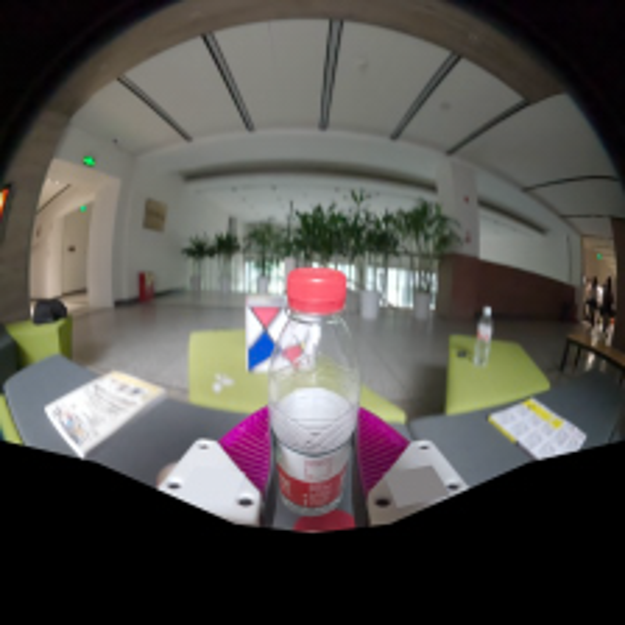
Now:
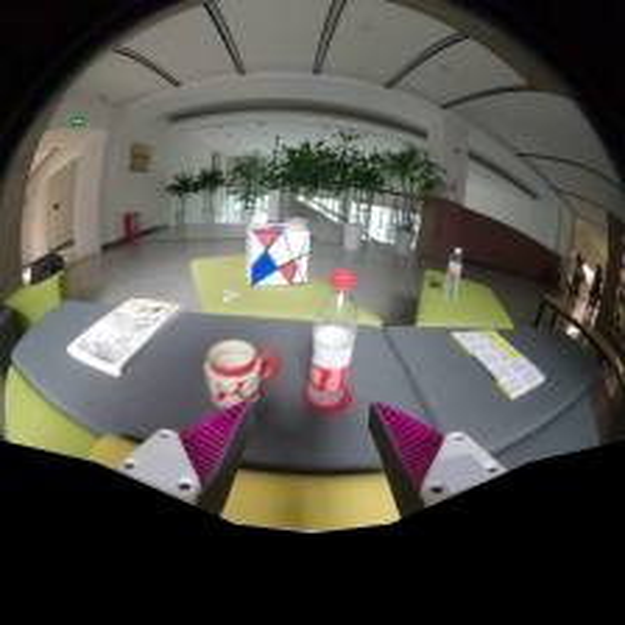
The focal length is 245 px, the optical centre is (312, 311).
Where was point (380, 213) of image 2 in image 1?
[397, 276]
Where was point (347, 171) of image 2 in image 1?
[361, 235]
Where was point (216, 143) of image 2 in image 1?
[231, 207]
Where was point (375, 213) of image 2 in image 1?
[391, 277]
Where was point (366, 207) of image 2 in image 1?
[383, 272]
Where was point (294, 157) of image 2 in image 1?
[307, 222]
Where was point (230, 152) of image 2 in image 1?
[245, 217]
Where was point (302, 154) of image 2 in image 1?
[315, 219]
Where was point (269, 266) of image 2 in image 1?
[269, 348]
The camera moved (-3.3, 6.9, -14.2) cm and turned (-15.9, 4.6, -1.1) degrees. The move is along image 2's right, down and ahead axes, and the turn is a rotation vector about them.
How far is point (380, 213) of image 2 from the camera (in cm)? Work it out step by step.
Match in image 1: (397, 276)
Lens distortion: too large to triangulate
Depth ≈ 486.7 cm
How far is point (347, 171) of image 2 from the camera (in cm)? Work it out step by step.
Match in image 1: (361, 235)
Lens distortion: too large to triangulate
Depth ≈ 329.8 cm
